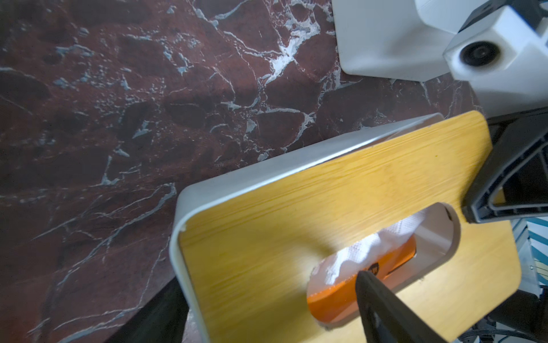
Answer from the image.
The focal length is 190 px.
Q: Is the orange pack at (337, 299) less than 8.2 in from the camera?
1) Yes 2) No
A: 1) Yes
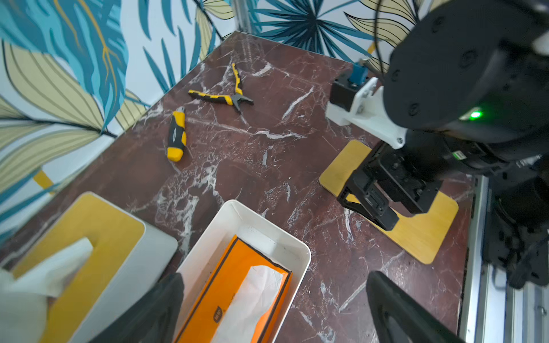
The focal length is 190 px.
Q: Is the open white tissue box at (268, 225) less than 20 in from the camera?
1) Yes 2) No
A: 1) Yes
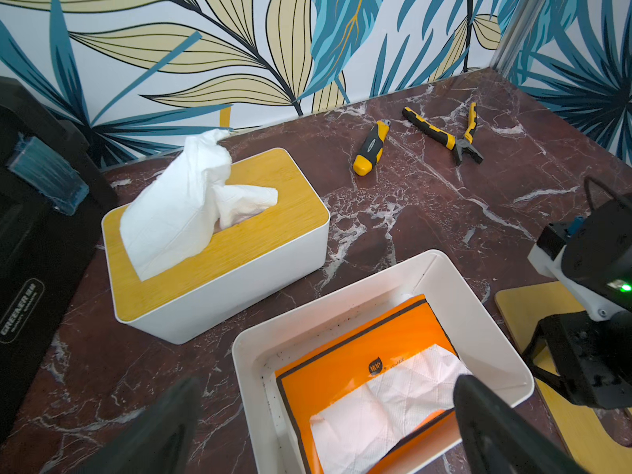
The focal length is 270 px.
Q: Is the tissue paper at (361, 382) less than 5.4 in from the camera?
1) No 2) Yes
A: 1) No
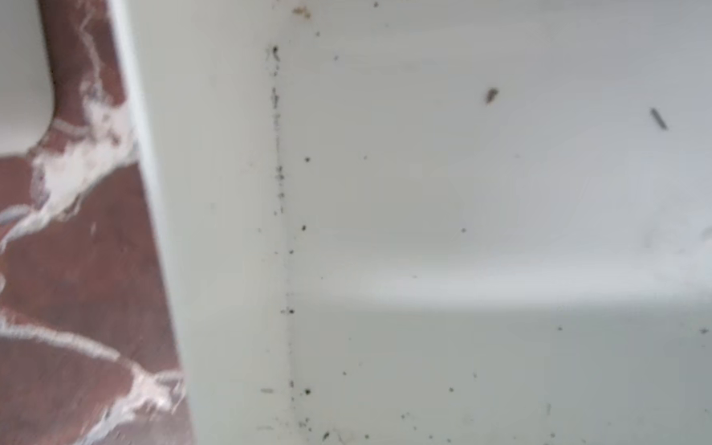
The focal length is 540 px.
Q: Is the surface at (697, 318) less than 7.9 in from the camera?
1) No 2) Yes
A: 2) Yes
